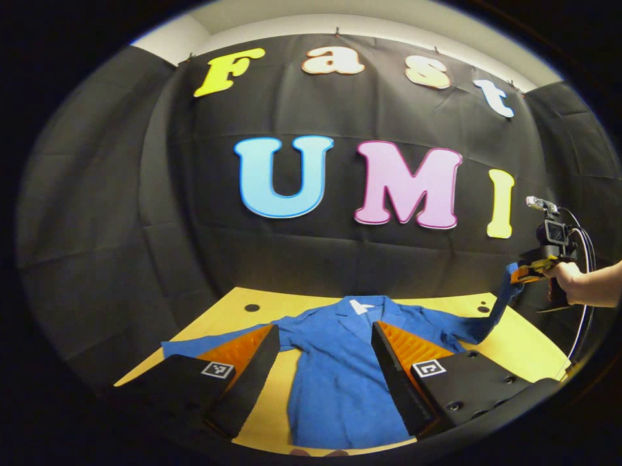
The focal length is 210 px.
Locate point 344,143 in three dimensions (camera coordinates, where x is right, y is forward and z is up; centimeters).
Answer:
(10.7, 62.7, 34.1)

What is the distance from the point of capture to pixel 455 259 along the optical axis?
2.106ft

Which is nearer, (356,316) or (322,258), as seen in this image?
(356,316)

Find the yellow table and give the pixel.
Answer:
(525, 349)

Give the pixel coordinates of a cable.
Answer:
(584, 312)

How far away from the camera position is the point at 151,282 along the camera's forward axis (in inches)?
26.74

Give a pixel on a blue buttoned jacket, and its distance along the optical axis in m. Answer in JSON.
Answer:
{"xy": [337, 375], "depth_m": 0.348}

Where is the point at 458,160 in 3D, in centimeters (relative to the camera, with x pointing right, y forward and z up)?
(52.8, 56.9, 30.3)

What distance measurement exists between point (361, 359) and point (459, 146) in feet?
2.768

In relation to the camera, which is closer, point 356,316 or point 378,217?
point 356,316

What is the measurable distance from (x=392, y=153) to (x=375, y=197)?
187mm

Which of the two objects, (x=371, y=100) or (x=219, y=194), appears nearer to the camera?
(x=371, y=100)

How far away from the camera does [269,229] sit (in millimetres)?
729

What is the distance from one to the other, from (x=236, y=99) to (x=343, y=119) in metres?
0.433

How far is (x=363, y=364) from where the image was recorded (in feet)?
1.205

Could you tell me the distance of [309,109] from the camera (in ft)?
2.001

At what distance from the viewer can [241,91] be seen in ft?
1.986

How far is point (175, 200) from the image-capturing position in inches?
29.66

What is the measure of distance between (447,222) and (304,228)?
20.16 inches

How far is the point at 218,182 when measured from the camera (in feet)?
2.336
